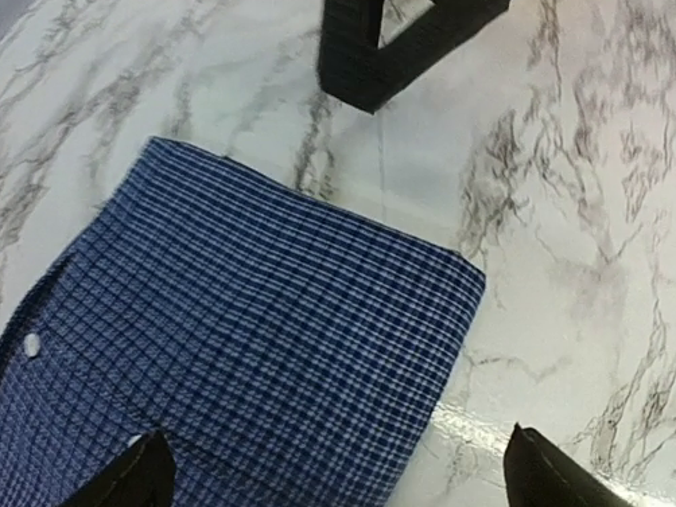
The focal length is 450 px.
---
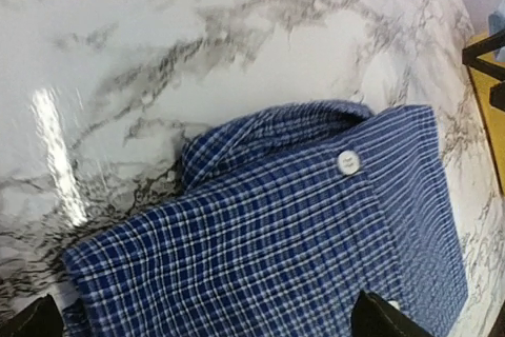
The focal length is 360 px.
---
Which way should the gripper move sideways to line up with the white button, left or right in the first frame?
Left

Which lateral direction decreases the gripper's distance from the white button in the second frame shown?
Right

